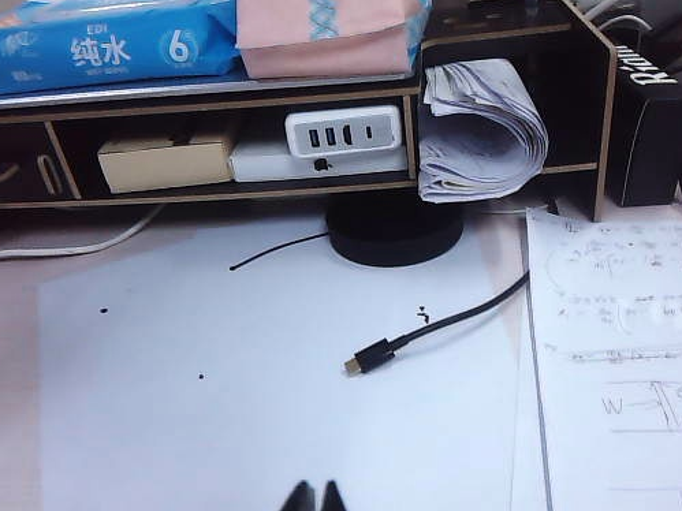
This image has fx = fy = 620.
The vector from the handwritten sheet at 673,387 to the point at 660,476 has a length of 0.056 m.
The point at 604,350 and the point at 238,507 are 0.197 m apart.
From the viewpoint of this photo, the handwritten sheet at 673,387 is 0.293 m away.
